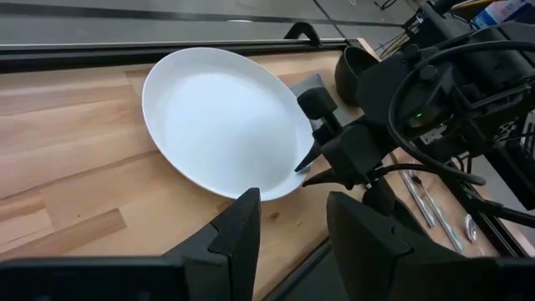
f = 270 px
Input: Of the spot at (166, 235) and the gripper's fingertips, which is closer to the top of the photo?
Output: the gripper's fingertips
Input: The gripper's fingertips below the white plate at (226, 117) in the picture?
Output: yes
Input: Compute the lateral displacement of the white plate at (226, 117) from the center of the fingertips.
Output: left 7.8 centimeters
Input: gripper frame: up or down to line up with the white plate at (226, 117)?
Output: down
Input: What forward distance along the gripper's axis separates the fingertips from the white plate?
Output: 31.2 centimeters
